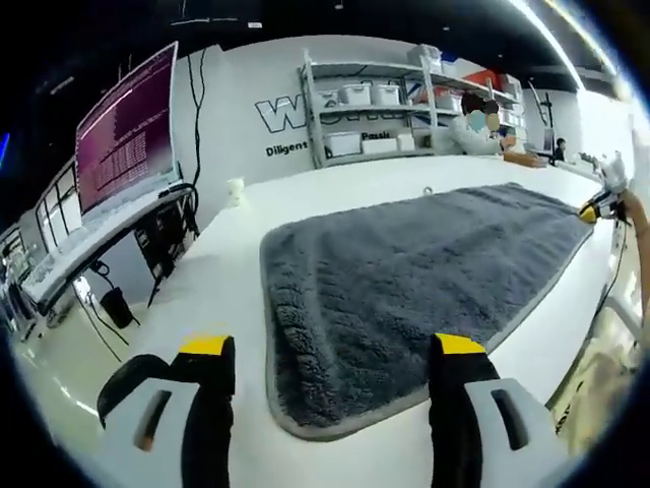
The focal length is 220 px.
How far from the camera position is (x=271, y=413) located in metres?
0.100

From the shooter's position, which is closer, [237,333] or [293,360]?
[293,360]

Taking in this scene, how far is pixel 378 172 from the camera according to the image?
781 mm

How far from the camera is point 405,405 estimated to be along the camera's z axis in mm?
94

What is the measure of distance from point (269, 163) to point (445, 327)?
106.56 inches

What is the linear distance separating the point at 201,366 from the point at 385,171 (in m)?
0.844

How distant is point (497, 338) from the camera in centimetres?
11.4

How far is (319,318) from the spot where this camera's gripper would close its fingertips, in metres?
0.042

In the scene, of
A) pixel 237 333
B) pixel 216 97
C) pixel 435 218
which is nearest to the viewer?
pixel 237 333

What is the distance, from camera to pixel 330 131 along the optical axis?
8.213 feet

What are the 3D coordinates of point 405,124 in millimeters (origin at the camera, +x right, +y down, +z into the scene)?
(1124, -1739, 2659)

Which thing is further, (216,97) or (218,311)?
(216,97)

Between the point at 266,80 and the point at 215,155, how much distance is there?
112.8cm

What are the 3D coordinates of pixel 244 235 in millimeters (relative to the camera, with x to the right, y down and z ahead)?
(-158, -16, 382)

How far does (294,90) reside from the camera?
2.180 metres

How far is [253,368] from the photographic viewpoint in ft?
0.438

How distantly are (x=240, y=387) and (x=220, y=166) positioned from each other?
8.850 feet

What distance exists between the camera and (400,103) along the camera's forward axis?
2490 mm

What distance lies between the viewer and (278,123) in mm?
2309

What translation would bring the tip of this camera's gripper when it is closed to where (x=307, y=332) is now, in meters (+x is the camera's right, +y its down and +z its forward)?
(-0.014, 0.017, 0.029)

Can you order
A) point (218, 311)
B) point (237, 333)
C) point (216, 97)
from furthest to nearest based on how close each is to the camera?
point (216, 97)
point (218, 311)
point (237, 333)

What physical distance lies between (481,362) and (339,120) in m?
2.905

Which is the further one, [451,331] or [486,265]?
[486,265]

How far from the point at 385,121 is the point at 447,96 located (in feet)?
3.473

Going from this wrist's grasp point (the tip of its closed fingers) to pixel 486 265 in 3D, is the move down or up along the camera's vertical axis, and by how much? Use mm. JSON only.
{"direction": "up", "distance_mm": 27}

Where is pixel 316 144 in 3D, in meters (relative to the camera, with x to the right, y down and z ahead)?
(-0.149, -1.183, 2.392)

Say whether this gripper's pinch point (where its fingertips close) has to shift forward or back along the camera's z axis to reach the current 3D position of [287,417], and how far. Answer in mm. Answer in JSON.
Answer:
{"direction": "back", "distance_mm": 29}
